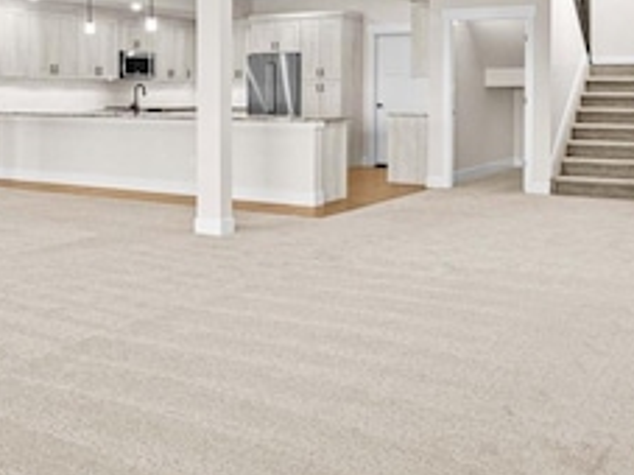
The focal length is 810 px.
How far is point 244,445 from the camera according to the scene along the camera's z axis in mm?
2769

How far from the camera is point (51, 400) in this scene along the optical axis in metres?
3.10

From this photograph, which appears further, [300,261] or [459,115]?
[459,115]

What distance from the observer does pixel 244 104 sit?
1283cm

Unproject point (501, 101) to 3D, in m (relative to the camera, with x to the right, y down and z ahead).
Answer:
(2.67, -2.03, 11.81)

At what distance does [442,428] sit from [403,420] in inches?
5.5

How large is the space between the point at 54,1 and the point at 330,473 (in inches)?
368

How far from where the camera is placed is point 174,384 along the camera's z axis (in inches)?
129

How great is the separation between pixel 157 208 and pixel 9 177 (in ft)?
11.7

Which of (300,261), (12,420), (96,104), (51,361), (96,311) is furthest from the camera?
(96,104)

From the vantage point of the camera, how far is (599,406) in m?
3.18

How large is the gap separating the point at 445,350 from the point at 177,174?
6.31 meters

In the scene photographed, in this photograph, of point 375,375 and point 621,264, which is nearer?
point 375,375

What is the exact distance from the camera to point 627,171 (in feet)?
31.4

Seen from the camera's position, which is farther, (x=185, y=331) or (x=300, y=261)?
(x=300, y=261)

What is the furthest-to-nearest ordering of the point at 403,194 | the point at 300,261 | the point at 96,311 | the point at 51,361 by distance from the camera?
the point at 403,194, the point at 300,261, the point at 96,311, the point at 51,361

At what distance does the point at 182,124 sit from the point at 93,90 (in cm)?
339

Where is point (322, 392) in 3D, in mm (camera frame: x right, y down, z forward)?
(11, 565, 3229)

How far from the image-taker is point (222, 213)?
6644mm

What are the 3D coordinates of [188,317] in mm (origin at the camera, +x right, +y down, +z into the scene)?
(-666, 381, 4219)

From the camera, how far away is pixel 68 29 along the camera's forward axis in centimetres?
1089

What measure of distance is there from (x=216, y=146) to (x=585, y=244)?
2.98 metres

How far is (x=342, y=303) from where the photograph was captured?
14.9ft
